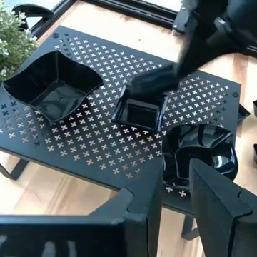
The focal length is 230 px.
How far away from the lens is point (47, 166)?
10.69 inches

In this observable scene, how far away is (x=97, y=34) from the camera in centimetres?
64.2

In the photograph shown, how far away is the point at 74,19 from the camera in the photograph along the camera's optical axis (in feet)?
2.193

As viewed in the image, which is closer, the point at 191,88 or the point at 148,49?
the point at 191,88

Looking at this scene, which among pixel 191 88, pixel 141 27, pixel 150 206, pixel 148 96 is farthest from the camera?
pixel 141 27

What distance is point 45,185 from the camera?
1.337ft

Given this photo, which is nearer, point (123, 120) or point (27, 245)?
point (27, 245)

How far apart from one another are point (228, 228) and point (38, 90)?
299 mm

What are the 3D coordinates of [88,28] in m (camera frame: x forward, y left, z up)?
(0.654, 0.106, 0.275)

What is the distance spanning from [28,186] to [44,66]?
0.679ft

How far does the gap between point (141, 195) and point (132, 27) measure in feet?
2.235

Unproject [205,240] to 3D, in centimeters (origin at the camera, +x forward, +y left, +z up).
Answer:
(8.0, -2.8, -4.1)

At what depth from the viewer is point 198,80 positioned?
0.356 m

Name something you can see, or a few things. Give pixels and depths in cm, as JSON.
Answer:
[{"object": "small square plate", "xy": [141, 113], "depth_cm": 30.3}]

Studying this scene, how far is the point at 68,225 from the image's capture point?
36 mm

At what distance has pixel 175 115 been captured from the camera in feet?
1.039

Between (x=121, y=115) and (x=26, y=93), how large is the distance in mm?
118

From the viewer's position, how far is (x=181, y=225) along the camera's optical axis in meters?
0.380
